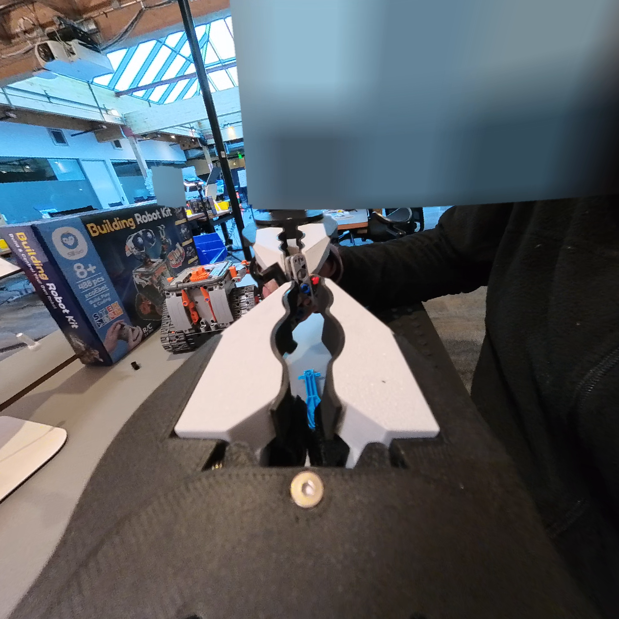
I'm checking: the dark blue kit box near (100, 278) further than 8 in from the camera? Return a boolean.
True

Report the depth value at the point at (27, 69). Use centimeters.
348.0 cm

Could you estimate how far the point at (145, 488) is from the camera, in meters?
0.053 m

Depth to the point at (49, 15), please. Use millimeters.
3177 mm

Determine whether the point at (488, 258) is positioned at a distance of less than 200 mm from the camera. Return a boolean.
False

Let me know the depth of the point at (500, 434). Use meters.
0.237 m

